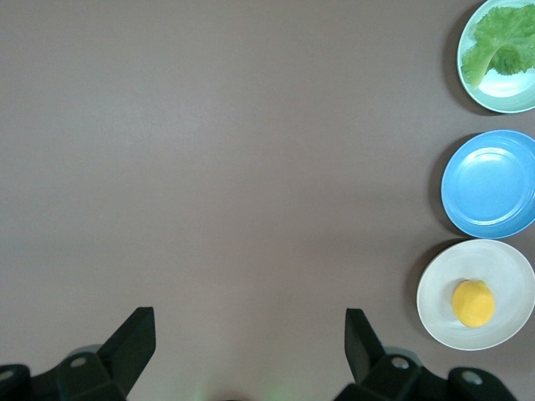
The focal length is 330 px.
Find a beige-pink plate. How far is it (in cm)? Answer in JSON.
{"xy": [504, 268], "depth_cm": 62.4}
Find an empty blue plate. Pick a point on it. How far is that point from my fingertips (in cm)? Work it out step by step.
Where the fingertips would meet: at (249, 326), depth ≈ 16.4 cm
Empty blue plate: at (492, 183), depth ≈ 59.5 cm
Forward = object depth - fingertip depth = 59.5 - 16.4 = 43.1 cm
Right of the fingertips ≈ 42.3 cm
Down from the fingertips ≈ -10.1 cm
Distance = sqrt(forward^2 + right^2 + down^2) = sqrt(43.1^2 + 42.3^2 + (-10.1)^2) = 61.2 cm
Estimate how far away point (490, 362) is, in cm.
66.7
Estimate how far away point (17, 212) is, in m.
0.620
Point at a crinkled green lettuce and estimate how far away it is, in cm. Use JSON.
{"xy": [501, 44], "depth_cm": 54.2}
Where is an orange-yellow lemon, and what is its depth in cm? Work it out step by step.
Pixel: (473, 302)
Opposite edges: (467, 280), (479, 326)
Apparent span = sqrt((479 - 467)^2 + (326 - 280)^2) = 48 px
True span ≈ 8.3 cm
Depth = focal length * true span / apparent span = 330 * 8.3 / 48 = 57.1 cm
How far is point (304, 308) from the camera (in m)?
0.649
